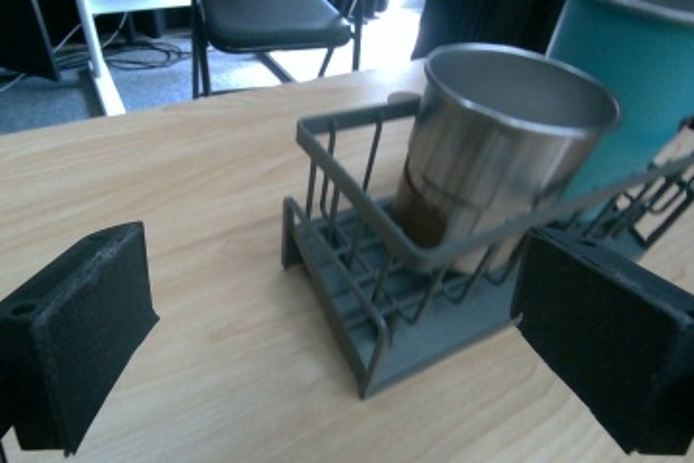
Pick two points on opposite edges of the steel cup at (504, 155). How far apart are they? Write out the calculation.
Physical span ≈ 6.5 cm
Edge pixels: (411, 135), (576, 171)
Span in the image = sqrt((576 - 411)^2 + (171 - 135)^2) = 169 px
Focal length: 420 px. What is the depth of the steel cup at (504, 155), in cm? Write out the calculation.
Depth = focal length * physical span / span in the image = 420 * 6.5 / 169 = 16.2 cm
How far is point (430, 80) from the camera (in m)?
0.16
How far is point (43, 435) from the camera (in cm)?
6.6
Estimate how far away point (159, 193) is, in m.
0.30
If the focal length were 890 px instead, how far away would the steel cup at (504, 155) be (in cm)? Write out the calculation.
Depth = focal length * physical span / span in the image = 890 * 6.5 / 169 = 34.2 cm
